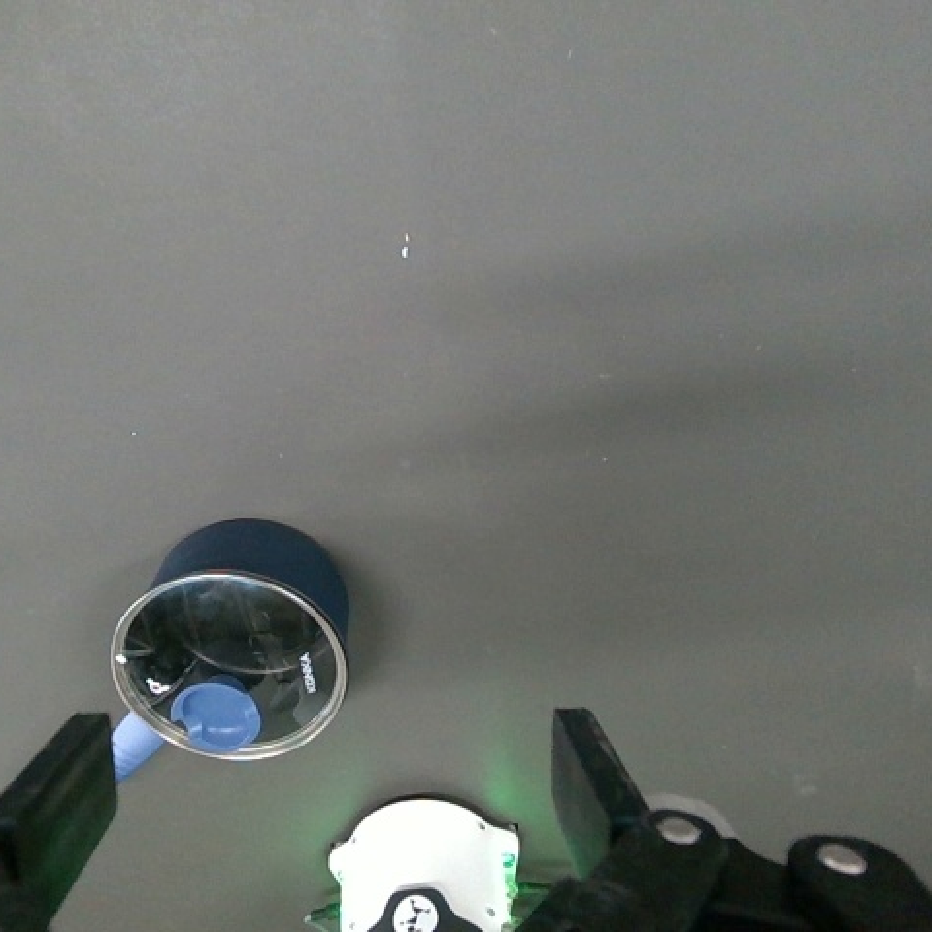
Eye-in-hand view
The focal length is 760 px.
Is the gap between the fingertips and the dark blue pot at pixel (243, 643) smaller than 23 cm? Return a boolean.
False
